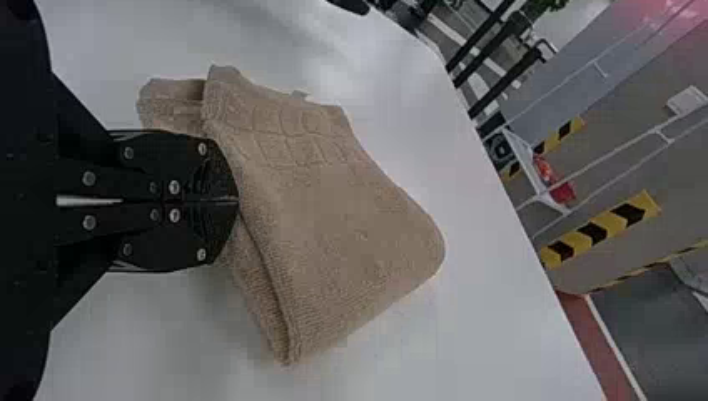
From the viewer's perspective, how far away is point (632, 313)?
306.5 cm

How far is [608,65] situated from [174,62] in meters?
2.415

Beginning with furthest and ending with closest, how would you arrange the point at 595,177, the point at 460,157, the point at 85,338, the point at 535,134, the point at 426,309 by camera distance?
1. the point at 535,134
2. the point at 595,177
3. the point at 460,157
4. the point at 426,309
5. the point at 85,338

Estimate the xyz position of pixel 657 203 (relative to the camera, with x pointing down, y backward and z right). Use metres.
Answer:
(0.019, -1.734, 1.437)

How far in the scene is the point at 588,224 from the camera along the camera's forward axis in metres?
1.923

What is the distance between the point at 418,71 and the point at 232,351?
0.640 metres

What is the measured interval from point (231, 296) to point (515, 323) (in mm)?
306

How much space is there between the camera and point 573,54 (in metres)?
2.308

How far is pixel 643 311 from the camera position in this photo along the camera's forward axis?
3.258m

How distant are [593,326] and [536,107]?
5.064 ft

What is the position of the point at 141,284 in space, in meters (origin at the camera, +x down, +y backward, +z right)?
(0.047, -0.197, -0.119)

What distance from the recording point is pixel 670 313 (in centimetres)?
372.7

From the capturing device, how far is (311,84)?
17.80 inches

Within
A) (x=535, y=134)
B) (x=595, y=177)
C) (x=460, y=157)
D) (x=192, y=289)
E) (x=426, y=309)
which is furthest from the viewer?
(x=535, y=134)

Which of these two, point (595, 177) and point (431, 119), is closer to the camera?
point (431, 119)

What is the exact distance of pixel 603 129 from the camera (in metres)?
2.008

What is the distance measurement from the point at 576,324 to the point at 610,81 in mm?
1527

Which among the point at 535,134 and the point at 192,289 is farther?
the point at 535,134

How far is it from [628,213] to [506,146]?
914 millimetres

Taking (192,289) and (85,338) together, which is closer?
(85,338)

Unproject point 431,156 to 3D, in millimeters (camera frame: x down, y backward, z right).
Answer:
(-61, -521, 104)

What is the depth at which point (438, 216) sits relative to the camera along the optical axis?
1.421 feet

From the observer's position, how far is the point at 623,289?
329.5 centimetres
